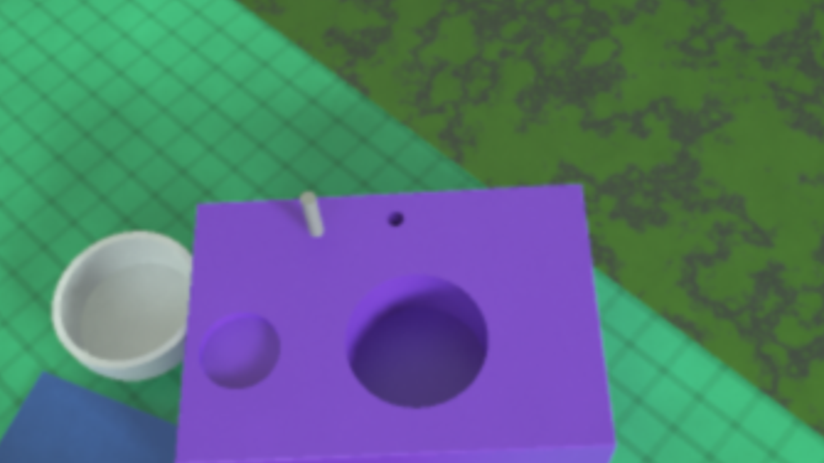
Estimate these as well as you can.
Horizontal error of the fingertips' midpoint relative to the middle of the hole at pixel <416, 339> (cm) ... 10 centimetres
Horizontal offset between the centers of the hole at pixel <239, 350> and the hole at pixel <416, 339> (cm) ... 6 centimetres
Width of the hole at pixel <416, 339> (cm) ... 5 centimetres
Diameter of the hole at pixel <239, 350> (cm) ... 3 centimetres
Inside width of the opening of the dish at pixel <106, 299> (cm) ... 5 centimetres
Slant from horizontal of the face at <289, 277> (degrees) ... 0 deg
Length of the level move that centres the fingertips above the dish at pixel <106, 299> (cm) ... 18 centimetres
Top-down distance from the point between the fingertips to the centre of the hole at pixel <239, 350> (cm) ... 12 centimetres
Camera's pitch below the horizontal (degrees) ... 61 deg
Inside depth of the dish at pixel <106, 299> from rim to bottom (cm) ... 2 centimetres
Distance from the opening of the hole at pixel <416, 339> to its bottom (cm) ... 3 centimetres
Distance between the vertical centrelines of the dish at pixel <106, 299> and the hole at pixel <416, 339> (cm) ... 12 centimetres
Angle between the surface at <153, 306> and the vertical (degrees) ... 90 deg
